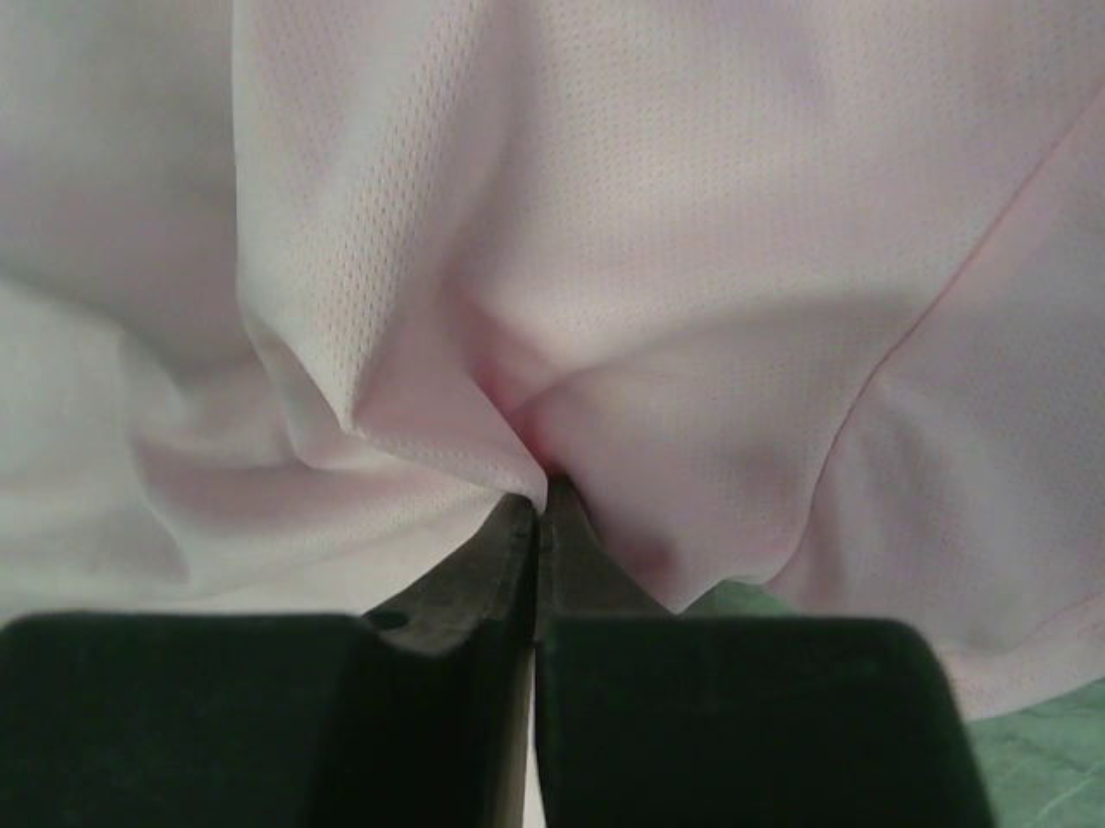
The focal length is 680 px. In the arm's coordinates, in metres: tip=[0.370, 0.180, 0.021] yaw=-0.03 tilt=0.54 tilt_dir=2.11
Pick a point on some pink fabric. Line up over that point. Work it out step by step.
Pink fabric: pixel (363, 266)
Spot straight below the gripper: (542, 494)
Offset right in the image ≈ -0.015 m
Offset up in the image ≈ 0.057 m
Image right, in the arm's axes = (cos(yaw), sin(yaw)) = (cos(-0.03), sin(-0.03)) = (1.000, -0.030)
Image up, in the arm's axes = (-sin(yaw), cos(yaw)) = (0.030, 1.000)
Move = offset right × image right + offset up × image up = -0.015 × (1.000, -0.030) + 0.057 × (0.030, 1.000) = (-0.013, 0.057) m
New position = tip + move = (0.370, 0.180) + (-0.013, 0.057) = (0.357, 0.237) m
Length of the move = √((-0.013)² + 0.057²) = 0.058 m
Lined up before the move (within 0.02 m)? 0.058 ≥ 0.02, so no
